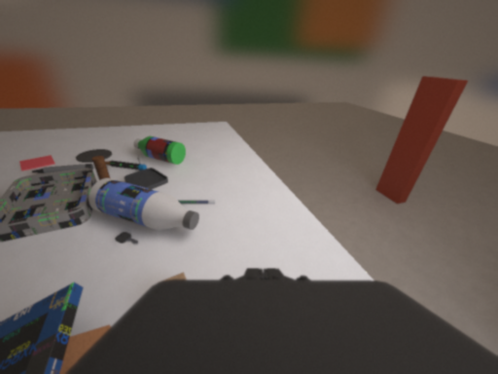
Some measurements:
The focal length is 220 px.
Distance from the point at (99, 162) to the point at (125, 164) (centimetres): 10.5
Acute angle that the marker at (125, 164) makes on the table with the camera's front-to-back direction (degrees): 82
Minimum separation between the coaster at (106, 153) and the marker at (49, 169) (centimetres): 3.8
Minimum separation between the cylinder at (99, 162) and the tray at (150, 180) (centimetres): 2.6
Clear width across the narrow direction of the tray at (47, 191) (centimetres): 11.6
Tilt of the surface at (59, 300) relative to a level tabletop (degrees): 23
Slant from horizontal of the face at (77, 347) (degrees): 0
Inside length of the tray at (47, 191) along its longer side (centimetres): 15.5
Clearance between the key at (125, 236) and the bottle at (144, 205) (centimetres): 1.8
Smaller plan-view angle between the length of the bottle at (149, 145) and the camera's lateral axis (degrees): 24
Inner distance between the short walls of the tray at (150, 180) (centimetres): 7.7
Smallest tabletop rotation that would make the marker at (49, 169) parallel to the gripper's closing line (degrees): 19
